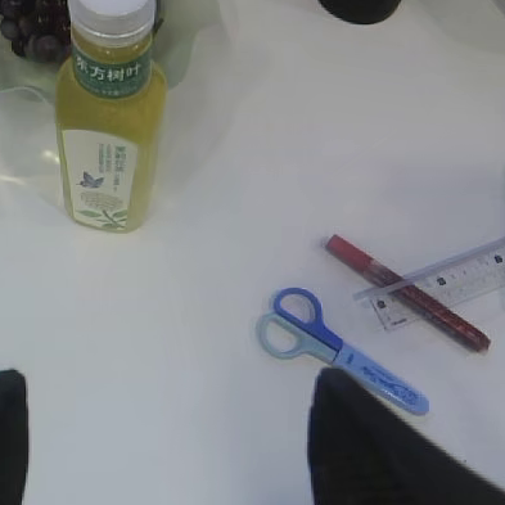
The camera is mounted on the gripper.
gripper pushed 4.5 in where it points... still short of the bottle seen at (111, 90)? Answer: yes
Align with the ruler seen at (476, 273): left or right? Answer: right
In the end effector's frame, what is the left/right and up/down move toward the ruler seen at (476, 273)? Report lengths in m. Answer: right 0.226 m, down 0.112 m
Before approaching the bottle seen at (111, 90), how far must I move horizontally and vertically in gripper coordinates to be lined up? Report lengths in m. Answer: left 0.029 m, up 0.031 m
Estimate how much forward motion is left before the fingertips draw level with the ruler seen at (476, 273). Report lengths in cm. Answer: 32.5 cm
